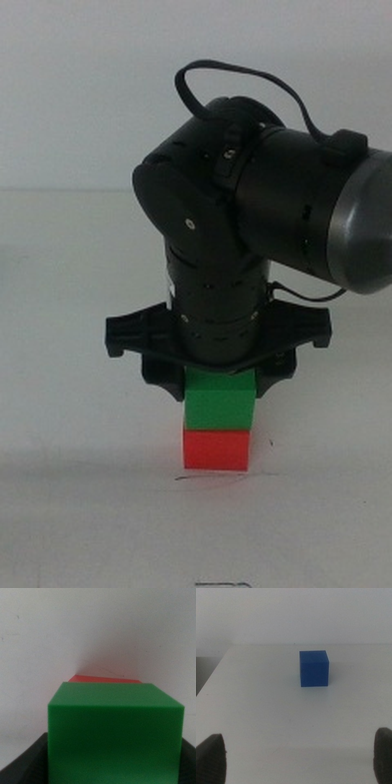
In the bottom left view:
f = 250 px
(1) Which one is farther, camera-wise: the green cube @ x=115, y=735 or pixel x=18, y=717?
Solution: Farther: pixel x=18, y=717
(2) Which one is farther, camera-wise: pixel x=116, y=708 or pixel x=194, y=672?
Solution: Farther: pixel x=194, y=672
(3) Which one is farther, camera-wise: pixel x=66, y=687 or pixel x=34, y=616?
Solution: Farther: pixel x=34, y=616
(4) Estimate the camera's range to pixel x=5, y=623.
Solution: The depth is 175 mm.
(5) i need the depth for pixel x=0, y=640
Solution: It's about 176 mm away.
